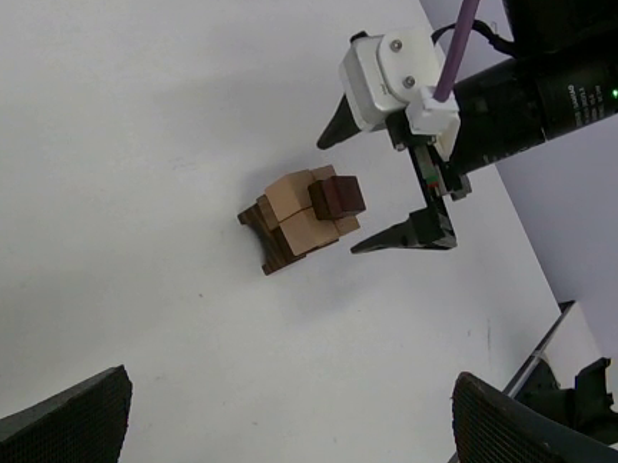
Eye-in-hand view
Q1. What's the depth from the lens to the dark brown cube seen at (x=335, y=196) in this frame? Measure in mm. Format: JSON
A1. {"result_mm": 437}

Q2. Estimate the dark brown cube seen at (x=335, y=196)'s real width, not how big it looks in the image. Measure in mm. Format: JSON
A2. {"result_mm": 40}

